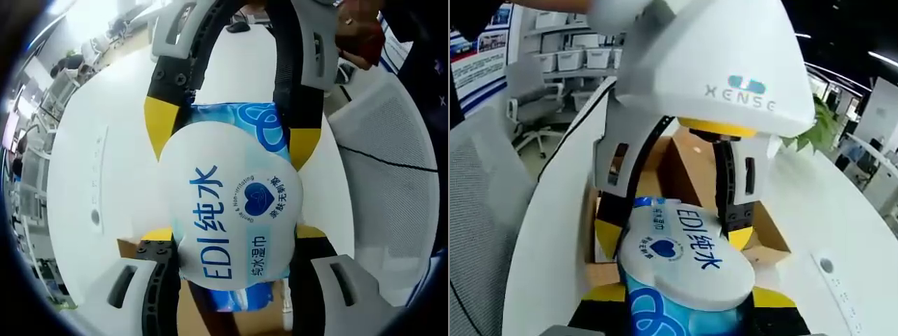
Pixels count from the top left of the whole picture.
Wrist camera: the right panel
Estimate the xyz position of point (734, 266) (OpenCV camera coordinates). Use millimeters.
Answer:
(31, 50, 92)

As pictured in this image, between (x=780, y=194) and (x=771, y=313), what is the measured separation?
0.492 metres

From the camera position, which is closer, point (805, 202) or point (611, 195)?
point (611, 195)

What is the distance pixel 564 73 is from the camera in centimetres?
184.1

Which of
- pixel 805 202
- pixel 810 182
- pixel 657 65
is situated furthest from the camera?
pixel 810 182

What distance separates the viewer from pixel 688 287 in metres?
0.078

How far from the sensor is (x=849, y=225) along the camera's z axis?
43.0 centimetres

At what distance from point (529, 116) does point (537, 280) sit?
1.893 meters

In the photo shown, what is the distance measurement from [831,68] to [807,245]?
6.661 meters

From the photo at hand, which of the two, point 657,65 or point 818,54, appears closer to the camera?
point 657,65

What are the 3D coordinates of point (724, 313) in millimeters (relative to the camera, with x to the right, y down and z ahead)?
(22, 65, 73)

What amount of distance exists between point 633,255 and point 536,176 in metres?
1.838

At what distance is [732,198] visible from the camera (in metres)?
0.133

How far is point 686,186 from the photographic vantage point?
332 millimetres

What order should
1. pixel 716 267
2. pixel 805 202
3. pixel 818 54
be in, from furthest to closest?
1. pixel 818 54
2. pixel 805 202
3. pixel 716 267

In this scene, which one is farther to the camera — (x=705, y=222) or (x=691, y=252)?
(x=705, y=222)

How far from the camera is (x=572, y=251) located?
27.1 centimetres

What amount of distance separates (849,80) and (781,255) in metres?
6.616

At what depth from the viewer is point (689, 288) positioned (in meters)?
0.077

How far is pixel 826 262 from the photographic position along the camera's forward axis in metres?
0.314

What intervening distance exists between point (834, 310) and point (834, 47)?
19.188ft

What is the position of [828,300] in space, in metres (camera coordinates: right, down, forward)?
(0.286, 0.241, 0.236)

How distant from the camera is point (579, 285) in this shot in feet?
0.751
